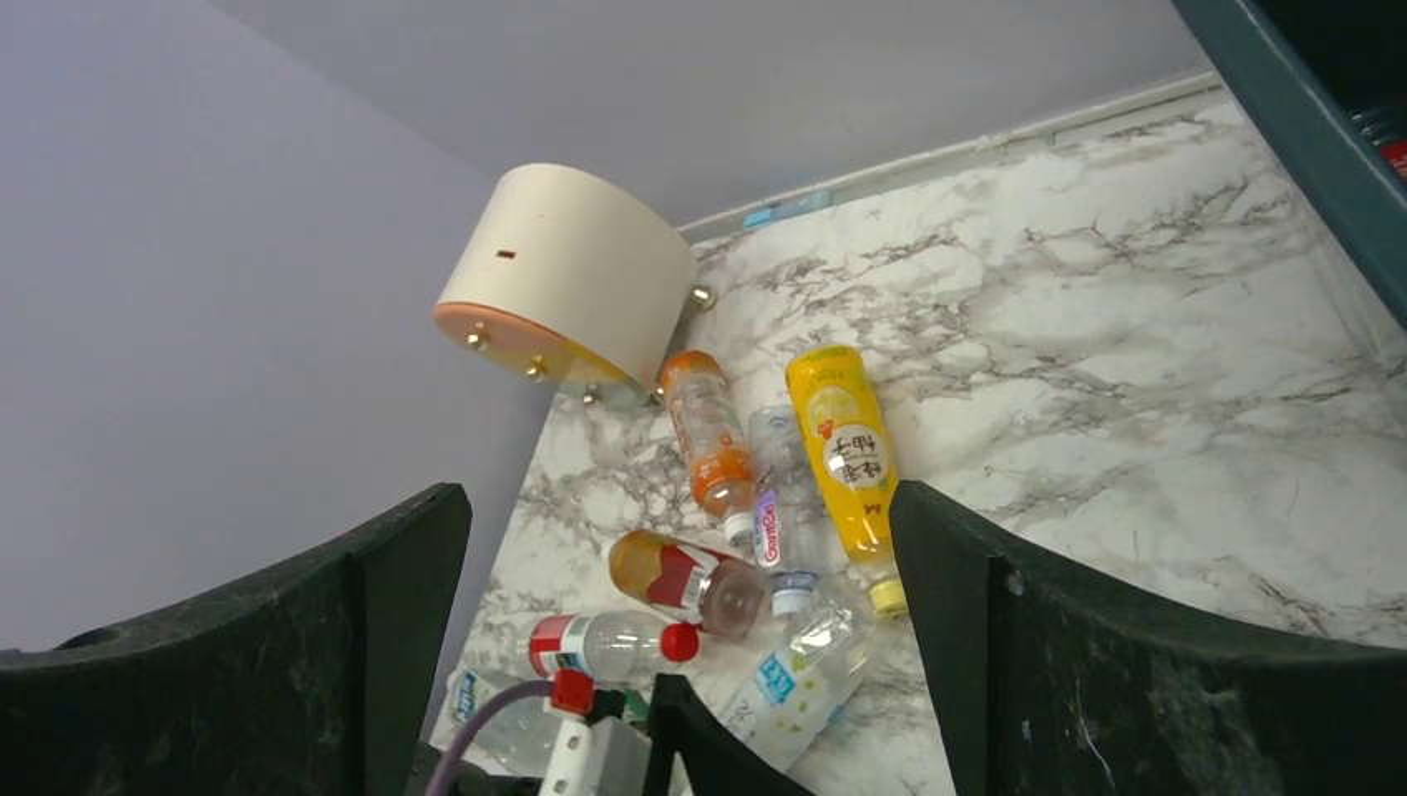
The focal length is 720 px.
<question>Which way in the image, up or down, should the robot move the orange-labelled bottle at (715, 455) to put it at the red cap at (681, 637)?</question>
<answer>Down</answer>
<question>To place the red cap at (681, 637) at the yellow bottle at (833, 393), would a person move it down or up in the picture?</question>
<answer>Up</answer>
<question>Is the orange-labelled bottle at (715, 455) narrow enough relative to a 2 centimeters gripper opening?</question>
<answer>Nope</answer>
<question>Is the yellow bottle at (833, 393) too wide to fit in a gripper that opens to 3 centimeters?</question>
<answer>Yep</answer>
